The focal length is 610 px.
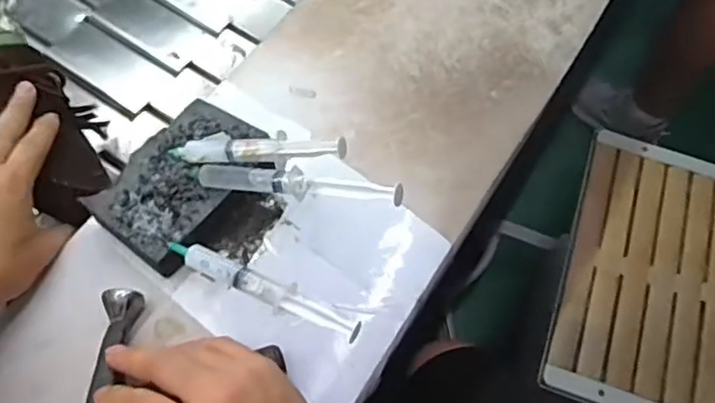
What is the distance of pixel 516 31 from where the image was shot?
59.0 cm

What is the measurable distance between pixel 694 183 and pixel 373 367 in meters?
0.623

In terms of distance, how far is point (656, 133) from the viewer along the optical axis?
1.366 meters

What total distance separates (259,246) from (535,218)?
1.018 meters

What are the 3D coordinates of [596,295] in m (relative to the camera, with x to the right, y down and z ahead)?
(0.302, 0.119, 0.775)

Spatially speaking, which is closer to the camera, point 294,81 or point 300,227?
point 300,227

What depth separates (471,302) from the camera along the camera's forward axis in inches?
46.99

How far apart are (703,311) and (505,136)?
429 mm

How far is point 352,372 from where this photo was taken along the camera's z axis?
0.451m

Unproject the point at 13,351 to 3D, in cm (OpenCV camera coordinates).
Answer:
(-24.3, 10.6, 43.1)

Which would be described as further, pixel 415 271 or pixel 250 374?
pixel 415 271

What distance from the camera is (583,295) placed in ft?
2.545

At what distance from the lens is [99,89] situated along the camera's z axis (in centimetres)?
60.5

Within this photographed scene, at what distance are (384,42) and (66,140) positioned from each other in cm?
29.2

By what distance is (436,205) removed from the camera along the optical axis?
1.682 ft

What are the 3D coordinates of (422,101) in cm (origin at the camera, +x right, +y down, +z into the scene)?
(5.9, -9.0, 55.2)

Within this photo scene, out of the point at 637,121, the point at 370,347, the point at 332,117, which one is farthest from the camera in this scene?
the point at 637,121

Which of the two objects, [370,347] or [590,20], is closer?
[370,347]

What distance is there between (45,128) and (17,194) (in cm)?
7.6

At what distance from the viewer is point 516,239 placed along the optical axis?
3.979 feet

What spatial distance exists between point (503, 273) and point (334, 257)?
2.675ft

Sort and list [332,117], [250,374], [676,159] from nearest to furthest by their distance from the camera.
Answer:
[250,374] → [332,117] → [676,159]

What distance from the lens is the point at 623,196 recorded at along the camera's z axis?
0.839m
